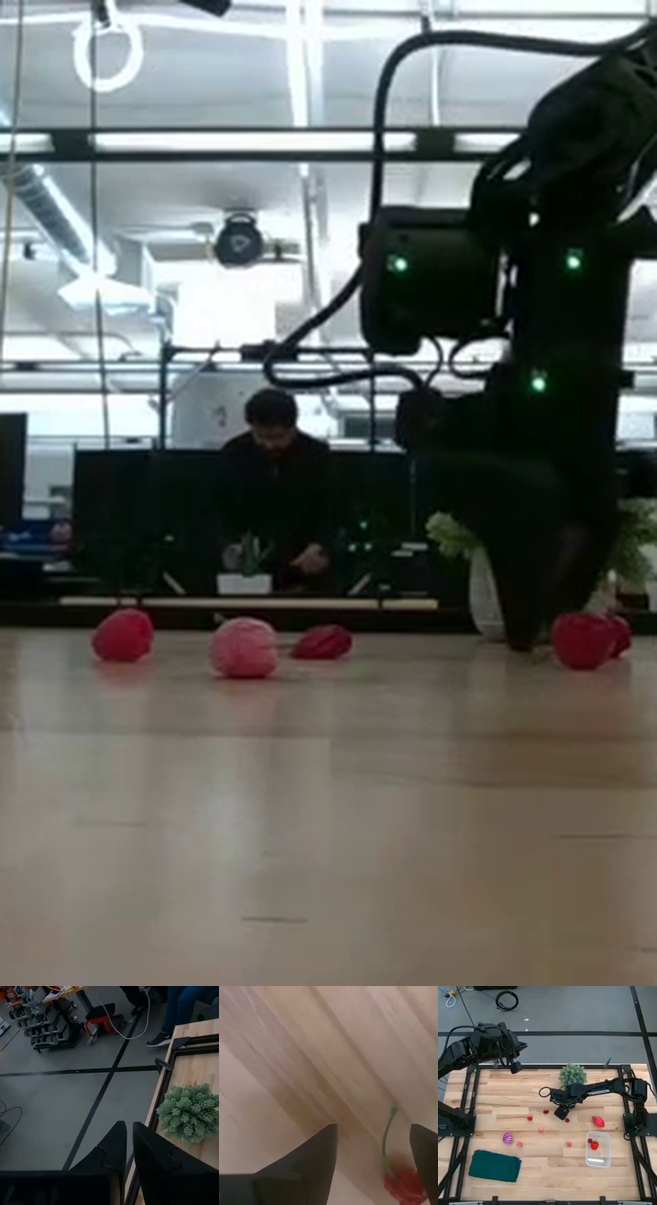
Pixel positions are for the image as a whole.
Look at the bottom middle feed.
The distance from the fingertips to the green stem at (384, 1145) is 13 millimetres.
